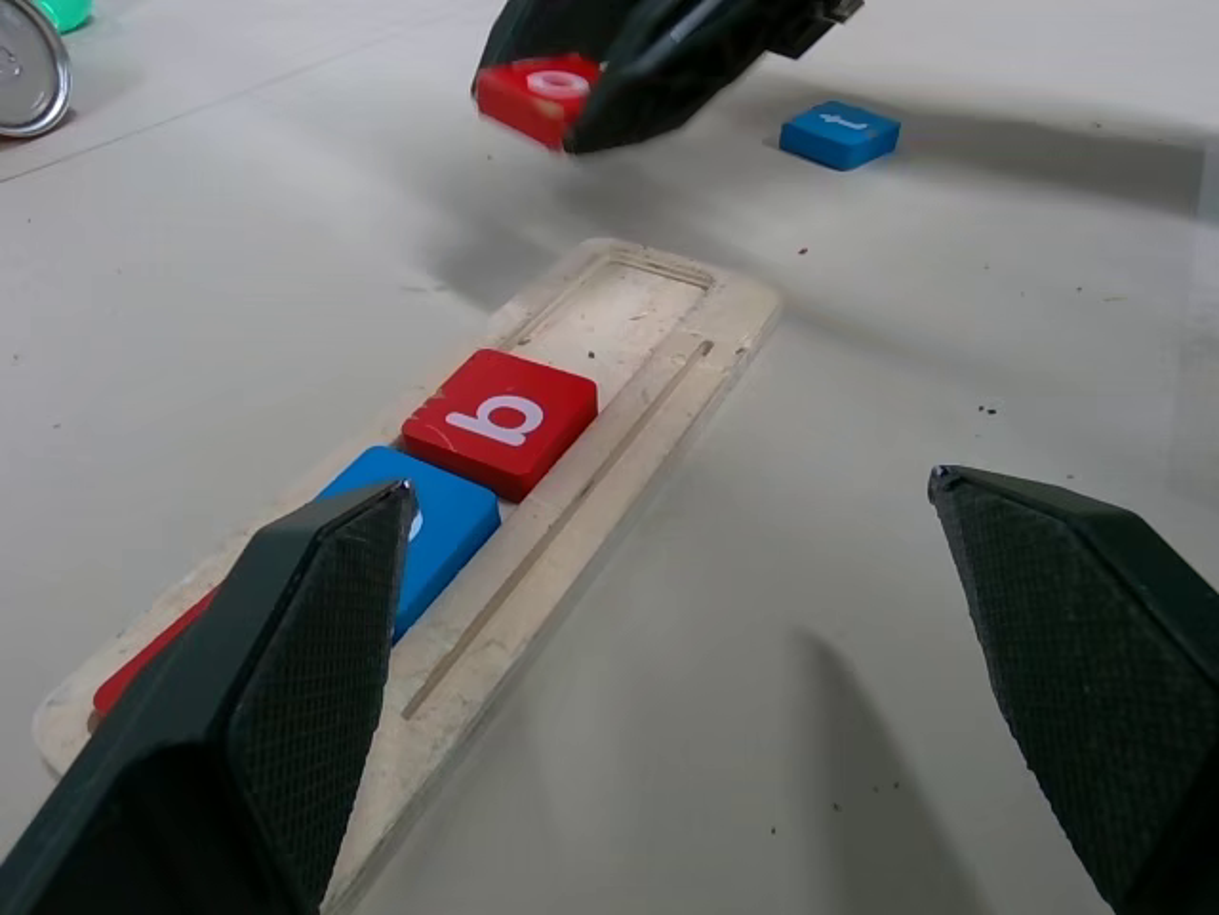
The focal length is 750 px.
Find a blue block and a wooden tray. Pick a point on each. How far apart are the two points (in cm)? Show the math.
Blue block: at (835, 134), depth ≈ 25.5 cm
Wooden tray: at (671, 328), depth ≈ 19.3 cm
Gap across the image ≈ 9.9 cm
Depth gap = 25.5 − 19.3 = 6.2 cm
Distance = √(gap across the image² + depth gap²) = √(9.9² + 6.2²) = 11.7 cm
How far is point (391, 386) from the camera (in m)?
0.182
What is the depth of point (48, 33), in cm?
28.2
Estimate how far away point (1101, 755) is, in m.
0.069
